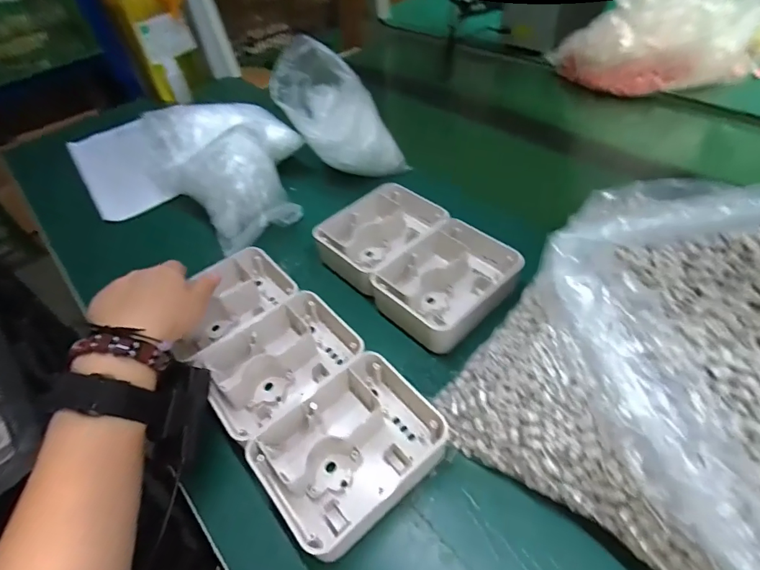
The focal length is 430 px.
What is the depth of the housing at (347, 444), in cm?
33.3
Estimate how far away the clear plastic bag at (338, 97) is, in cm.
53.4
